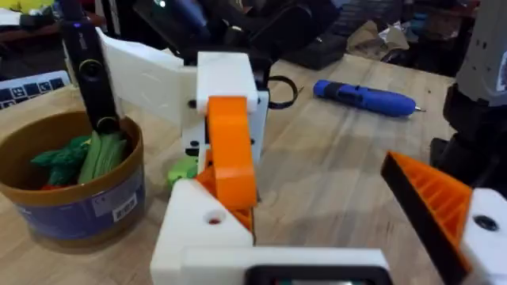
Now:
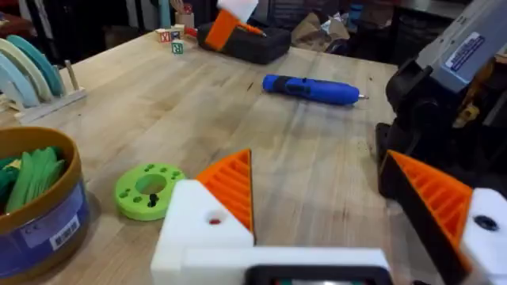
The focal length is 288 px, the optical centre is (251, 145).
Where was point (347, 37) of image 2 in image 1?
[406, 47]
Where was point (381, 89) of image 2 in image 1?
[440, 102]
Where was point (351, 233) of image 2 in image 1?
[394, 247]
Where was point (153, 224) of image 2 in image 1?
hidden
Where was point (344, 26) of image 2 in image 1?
[404, 35]
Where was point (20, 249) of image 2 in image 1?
[88, 216]
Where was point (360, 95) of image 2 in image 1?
[417, 107]
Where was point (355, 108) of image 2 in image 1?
[410, 120]
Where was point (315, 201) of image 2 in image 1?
[358, 210]
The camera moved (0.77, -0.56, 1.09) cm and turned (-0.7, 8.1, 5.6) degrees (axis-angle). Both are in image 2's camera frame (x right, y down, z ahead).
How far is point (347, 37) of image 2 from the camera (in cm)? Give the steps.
Match in image 1: (406, 47)
Lens distortion: small
Without the rotation = (406, 47) rotated by (0.7, -8.1, -5.6) degrees = (348, 37)
Parallax in x = 348 - 347 = 1 px, too small to triangulate
Depth by eye ≈ 172.4 cm
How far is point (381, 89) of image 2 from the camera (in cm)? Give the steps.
Match in image 1: (440, 102)
Lens distortion: small
Without the rotation = (440, 102) rotated by (0.7, -8.1, -5.6) degrees = (382, 87)
Parallax in y = 87 - 89 = -2 px, too small to triangulate
Depth by eye ≈ 71.3 cm
